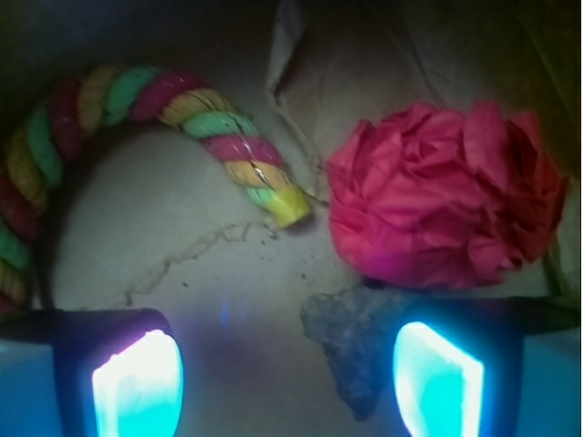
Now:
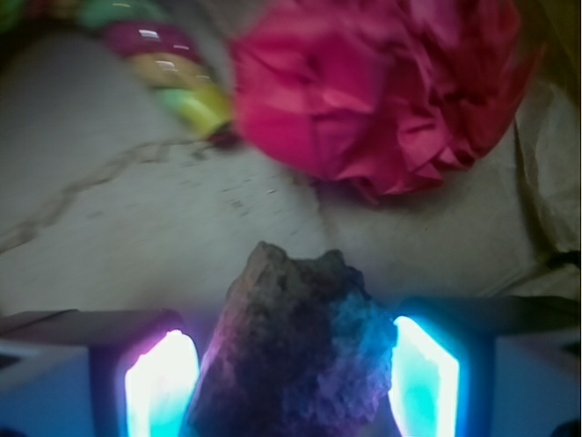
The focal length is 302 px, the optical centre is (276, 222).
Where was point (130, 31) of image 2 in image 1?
[228, 143]
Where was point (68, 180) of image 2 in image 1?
[166, 254]
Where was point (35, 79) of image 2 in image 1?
[138, 169]
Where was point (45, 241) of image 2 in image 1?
[144, 304]
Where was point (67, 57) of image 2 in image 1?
[166, 153]
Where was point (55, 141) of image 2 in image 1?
[156, 221]
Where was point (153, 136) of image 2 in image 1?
[236, 219]
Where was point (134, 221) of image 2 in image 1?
[219, 289]
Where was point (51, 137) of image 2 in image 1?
[152, 217]
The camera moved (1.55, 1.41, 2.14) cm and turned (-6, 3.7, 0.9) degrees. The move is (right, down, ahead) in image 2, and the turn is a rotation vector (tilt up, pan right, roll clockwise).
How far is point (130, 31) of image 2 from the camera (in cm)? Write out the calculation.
Same point in image 1: (228, 143)
Lens distortion: too large to triangulate
Depth ≈ 7.7 cm
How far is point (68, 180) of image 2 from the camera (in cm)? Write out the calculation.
Same point in image 1: (166, 254)
Lens distortion: too large to triangulate
Depth ≈ 8.9 cm
